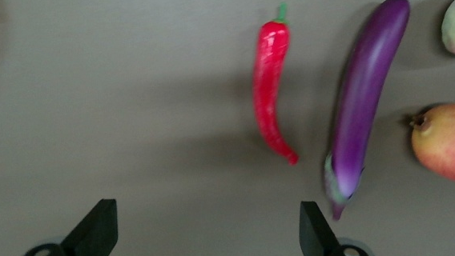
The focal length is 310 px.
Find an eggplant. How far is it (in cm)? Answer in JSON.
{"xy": [379, 40], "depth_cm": 30.0}
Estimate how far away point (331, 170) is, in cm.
33.4
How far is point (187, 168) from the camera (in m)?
0.353
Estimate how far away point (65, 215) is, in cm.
35.7
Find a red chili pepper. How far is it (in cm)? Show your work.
Location: (273, 34)
Edges: (268, 22), (277, 153)
Apparent size = √((277 − 268)² + (153 − 22)²) = 131 px
True size ≈ 14.2 cm
Depth = focal length × true size / apparent size = 310 × 14.2 / 131 = 33.6 cm
